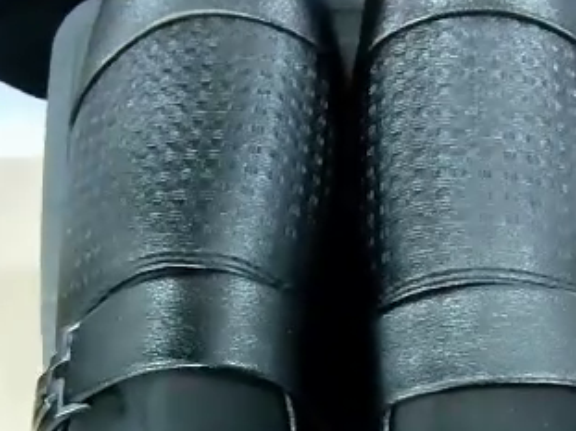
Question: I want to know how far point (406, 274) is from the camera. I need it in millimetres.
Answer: 136

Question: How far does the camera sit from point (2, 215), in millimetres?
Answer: 340

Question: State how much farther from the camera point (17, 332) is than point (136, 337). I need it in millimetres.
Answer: 189

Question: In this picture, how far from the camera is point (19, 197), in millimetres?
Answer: 342

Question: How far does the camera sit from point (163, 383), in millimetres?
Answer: 125

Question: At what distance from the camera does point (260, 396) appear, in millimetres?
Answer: 129

